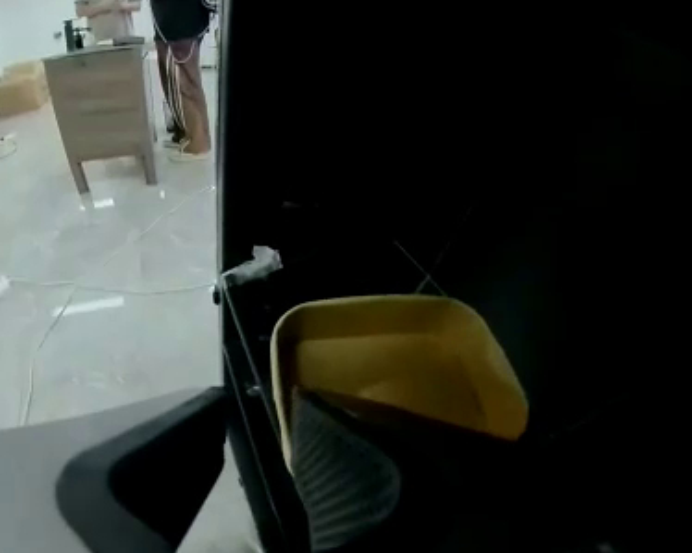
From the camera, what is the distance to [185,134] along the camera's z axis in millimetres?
1409

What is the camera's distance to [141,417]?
1.877 feet

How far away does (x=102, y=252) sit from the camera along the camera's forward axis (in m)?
0.845

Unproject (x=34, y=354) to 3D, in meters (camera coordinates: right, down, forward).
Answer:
(-0.928, 0.281, 0.509)

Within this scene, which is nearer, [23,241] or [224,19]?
[224,19]

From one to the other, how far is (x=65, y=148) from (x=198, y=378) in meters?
1.277

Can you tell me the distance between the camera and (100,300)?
72.2cm

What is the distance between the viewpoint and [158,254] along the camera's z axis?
943mm

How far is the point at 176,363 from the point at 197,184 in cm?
105.9

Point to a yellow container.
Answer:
(402, 361)

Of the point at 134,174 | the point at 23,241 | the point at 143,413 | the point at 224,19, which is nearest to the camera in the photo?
the point at 224,19

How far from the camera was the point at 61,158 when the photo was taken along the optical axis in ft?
3.866

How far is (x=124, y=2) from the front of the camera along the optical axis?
0.957 m

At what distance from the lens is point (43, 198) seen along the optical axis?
900 millimetres

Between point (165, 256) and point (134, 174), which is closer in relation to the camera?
point (165, 256)

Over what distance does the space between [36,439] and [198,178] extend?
4.710 ft

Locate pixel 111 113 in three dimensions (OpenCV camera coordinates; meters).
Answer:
(-1.022, -0.754, 0.844)

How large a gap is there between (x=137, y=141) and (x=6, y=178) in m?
1.188
